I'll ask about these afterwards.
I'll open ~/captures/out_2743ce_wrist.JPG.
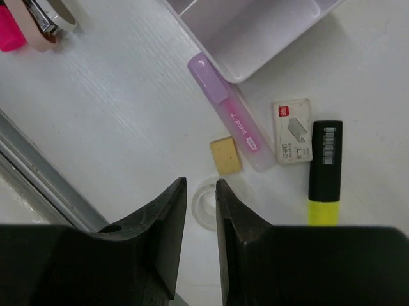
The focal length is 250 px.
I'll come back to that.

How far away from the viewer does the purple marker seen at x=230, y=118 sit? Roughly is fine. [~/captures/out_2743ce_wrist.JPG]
22 centimeters

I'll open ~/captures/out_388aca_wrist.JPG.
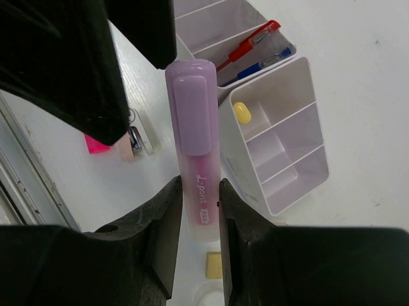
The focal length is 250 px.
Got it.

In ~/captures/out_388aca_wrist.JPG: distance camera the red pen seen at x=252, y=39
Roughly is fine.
27 centimeters

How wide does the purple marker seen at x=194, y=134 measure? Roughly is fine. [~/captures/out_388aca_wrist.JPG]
2 centimeters

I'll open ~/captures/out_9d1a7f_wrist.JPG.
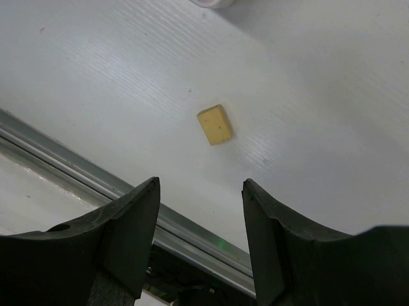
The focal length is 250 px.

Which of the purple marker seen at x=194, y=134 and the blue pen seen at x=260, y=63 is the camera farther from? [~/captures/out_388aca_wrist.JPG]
the blue pen

